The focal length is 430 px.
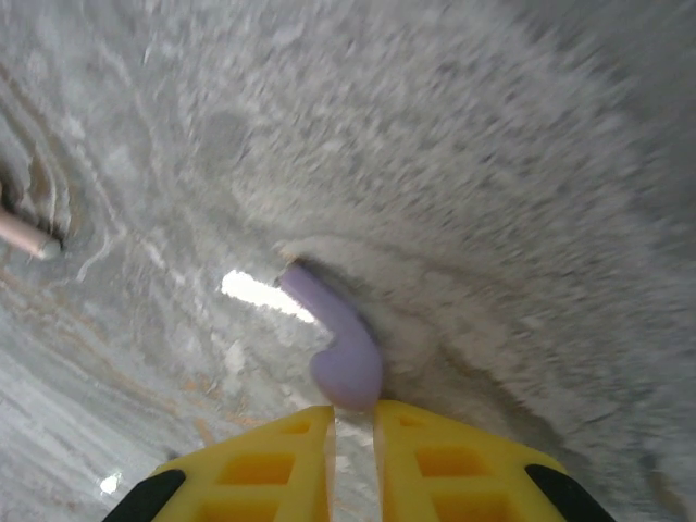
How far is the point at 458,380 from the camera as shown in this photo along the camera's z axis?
0.280 feet

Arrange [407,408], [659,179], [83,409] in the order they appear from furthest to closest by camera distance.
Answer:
[83,409], [407,408], [659,179]

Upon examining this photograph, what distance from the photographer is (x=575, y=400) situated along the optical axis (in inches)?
3.09

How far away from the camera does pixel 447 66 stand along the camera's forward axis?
6.8cm

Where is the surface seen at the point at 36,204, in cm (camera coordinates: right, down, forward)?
(-8.2, -1.5, 11.0)

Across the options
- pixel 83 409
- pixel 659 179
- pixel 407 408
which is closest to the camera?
pixel 659 179

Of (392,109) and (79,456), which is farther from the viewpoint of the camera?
(79,456)

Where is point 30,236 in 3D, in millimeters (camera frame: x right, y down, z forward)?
(-82, -6, 109)

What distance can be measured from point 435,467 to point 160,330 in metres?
0.076

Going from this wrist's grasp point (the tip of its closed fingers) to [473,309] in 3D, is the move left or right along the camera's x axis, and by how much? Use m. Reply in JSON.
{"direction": "right", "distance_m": 0.022}

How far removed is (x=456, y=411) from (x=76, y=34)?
0.113 meters

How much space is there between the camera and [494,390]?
0.083 m

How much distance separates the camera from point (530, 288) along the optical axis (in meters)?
0.075

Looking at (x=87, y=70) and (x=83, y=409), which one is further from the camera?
(x=83, y=409)

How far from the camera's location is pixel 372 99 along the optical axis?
7.3 cm

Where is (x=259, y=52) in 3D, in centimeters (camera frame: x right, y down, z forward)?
(-1.6, -3.8, 7.7)

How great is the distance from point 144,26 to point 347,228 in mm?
57

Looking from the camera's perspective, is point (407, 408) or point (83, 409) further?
point (83, 409)

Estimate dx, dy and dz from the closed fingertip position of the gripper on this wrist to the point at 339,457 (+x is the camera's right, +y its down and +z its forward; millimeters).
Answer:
(-3, 12, 10)

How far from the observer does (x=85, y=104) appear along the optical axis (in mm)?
94

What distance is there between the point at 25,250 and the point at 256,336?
74 millimetres

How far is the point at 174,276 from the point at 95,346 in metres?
0.042

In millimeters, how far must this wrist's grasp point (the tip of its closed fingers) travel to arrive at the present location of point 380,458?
10

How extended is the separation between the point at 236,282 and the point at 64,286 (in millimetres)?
58

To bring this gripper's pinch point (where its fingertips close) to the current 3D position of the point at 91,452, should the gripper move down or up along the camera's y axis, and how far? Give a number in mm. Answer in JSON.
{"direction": "down", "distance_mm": 28}

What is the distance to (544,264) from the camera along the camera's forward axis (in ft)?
0.238

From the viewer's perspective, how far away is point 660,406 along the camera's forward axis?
74 millimetres
